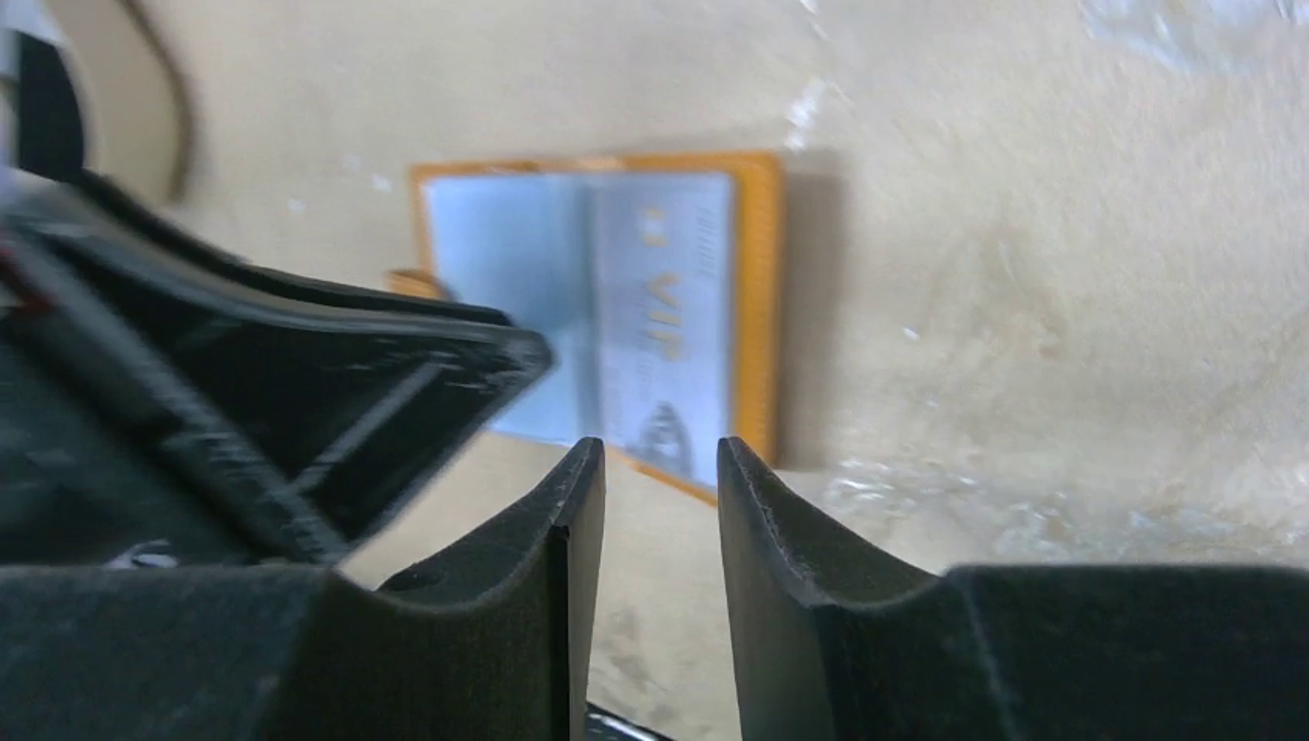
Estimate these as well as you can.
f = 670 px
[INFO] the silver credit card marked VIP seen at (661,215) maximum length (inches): 3.7
